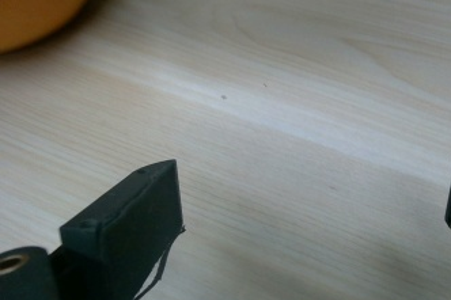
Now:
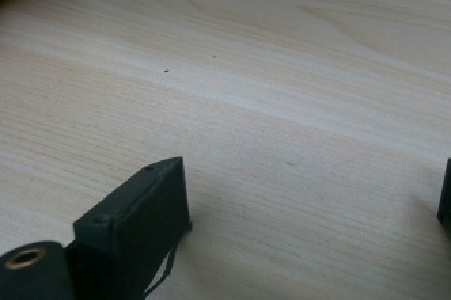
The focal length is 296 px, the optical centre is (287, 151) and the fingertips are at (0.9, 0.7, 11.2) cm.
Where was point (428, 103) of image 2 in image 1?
out of view
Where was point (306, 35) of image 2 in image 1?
[347, 68]
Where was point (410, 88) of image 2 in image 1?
[441, 123]
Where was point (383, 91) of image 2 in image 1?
[416, 124]
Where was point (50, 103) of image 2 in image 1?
[127, 124]
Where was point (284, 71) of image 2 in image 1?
[327, 101]
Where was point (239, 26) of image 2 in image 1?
[287, 56]
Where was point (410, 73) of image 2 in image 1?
[442, 108]
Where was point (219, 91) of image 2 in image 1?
[271, 118]
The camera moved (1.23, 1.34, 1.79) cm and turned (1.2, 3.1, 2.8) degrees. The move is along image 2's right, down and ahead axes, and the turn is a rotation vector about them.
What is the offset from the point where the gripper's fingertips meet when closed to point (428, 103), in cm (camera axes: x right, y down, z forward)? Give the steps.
Same point in image 1: out of view, so can't triangulate
Estimated depth ≈ 12.4 cm
Right of the camera = (x - centre x) · depth / focal length = (428 - 287) · 12.4 / 296 = 5.9 cm
Down from the camera = (y - centre y) · depth / focal length = (103 - 151) · 12.4 / 296 = -2.0 cm
From the fingertips = (right, down, depth) - fingertips = (5.9, -2.0, 12.4) - (0.9, 0.7, 11.2) = (5.0, -2.7, 1.2) cm
Between the fingers? no
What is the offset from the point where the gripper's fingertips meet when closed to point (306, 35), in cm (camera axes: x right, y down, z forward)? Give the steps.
Same point in image 1: (347, 68)
Lens distortion: small
With the camera's turn undone = (347, 68) rotated by (-1.2, -3.1, -2.8) degrees = (326, 73)
Shift in y = 73 - 35 = 38 px
Pixels from centre = 73 - 151 = -78 px
Depth = (focal length · move down - pixels from centre · move ahead) / shift = (296 · 1.34 - (-78) · 1.79) / 38 = (396.64 - (-139.62)) / 38 = 536.26 / 38 = 14.1 cm
Right of the camera = (x - centre x) · depth / focal length = (306 - 287) · 14.1 / 296 = 0.9 cm
Down from the camera = (y - centre y) · depth / focal length = (35 - 151) · 14.1 / 296 = -5.5 cm
From the fingertips = (right, down, depth) - fingertips = (0.9, -5.5, 14.1) - (0.9, 0.7, 11.2) = (0.0, -6.2, 2.9) cm
Between the fingers? no
